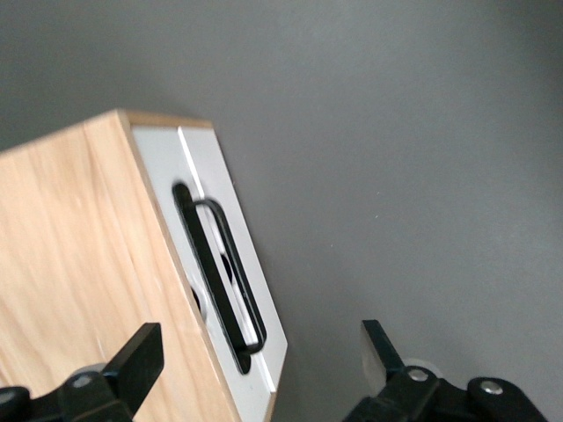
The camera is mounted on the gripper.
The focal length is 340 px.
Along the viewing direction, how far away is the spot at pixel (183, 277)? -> about 11.2 inches
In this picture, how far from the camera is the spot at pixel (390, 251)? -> about 18.4 inches
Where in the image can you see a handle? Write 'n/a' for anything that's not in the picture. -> (236, 258)
